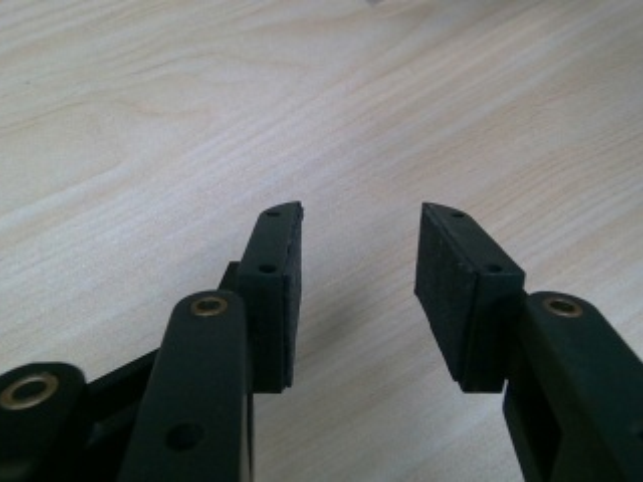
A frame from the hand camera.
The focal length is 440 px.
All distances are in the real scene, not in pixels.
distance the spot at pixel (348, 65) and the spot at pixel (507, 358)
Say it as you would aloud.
one hundred twenty-three millimetres
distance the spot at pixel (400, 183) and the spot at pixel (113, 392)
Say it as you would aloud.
one hundred eight millimetres
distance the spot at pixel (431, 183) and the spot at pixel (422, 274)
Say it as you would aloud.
fifty-two millimetres
